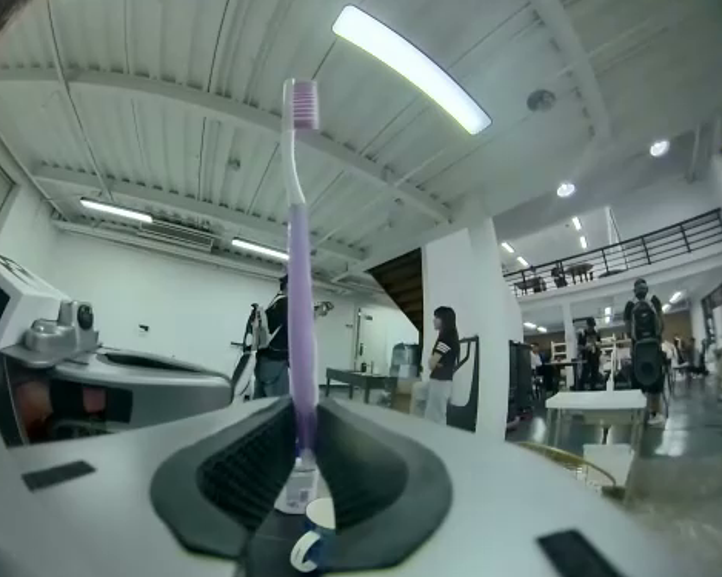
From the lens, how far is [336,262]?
418.3cm

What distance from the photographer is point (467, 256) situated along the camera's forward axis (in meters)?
2.798

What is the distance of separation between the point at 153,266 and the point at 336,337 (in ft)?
12.000

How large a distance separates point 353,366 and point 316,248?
94.56 inches

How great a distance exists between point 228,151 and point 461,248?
2.853 meters

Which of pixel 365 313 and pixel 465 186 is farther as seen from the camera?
pixel 365 313

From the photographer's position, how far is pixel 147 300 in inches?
117.26

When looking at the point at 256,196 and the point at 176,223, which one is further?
the point at 176,223

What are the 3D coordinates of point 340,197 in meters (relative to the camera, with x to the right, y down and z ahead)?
(-0.215, -1.081, 2.655)

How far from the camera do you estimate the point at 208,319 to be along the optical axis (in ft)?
11.809

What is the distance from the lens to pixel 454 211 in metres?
2.671

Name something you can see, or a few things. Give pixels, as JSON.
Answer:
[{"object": "lilac toothbrush", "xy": [297, 251]}]

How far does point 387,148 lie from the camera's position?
1958mm

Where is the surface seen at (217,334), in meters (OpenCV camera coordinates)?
(-2.571, 0.862, 3.663)

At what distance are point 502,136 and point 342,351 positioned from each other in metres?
3.976

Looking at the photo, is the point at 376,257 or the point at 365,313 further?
the point at 365,313

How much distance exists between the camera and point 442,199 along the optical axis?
264.4cm

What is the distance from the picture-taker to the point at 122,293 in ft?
8.905
